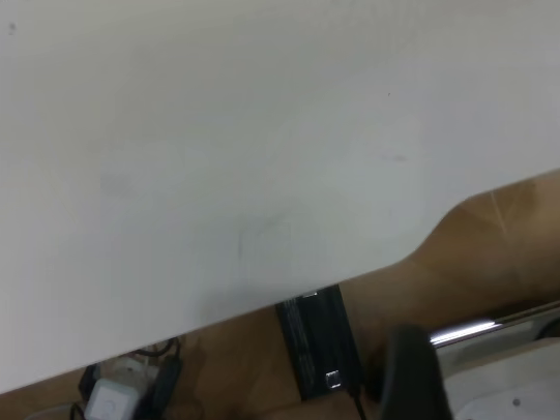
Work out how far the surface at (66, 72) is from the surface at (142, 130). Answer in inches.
2 in
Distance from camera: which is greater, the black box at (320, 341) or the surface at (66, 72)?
the black box at (320, 341)
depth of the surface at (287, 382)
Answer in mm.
1033 mm
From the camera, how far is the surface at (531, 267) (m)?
1.05 m
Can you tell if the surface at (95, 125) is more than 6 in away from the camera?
yep
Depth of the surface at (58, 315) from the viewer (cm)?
39 cm
